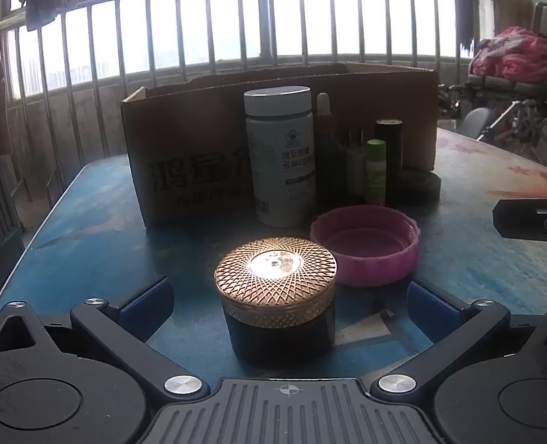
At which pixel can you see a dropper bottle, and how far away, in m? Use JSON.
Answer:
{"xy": [328, 148], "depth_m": 0.298}

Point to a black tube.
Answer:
[389,148]

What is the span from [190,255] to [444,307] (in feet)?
0.750

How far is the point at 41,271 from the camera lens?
282 mm

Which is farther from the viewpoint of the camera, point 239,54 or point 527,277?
point 239,54

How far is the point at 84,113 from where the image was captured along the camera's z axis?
1.759 metres

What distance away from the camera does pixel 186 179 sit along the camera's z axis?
316 millimetres

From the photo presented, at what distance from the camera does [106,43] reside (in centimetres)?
161.8

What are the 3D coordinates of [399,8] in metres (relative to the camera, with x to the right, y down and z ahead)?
(0.630, -1.070, 1.495)

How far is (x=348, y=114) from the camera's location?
31.9 centimetres

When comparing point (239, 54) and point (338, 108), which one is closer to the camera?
point (338, 108)

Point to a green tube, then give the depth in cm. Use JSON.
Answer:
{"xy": [376, 171], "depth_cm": 28.2}

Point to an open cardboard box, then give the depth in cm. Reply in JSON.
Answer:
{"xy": [203, 148], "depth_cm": 30.3}

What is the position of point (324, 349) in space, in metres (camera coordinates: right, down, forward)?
(0.027, 0.069, 0.185)

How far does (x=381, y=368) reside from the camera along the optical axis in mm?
175

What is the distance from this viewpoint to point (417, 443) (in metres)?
0.047

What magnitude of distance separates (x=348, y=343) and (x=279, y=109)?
6.59 inches

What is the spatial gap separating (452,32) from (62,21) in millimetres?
2103

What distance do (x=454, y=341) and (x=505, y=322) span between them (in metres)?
0.019

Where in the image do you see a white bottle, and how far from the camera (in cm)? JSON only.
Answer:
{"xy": [281, 155], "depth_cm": 26.5}

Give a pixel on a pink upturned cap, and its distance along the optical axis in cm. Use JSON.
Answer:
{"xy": [364, 243], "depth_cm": 27.1}

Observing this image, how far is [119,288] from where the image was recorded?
258mm

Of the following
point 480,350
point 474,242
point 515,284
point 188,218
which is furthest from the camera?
point 188,218
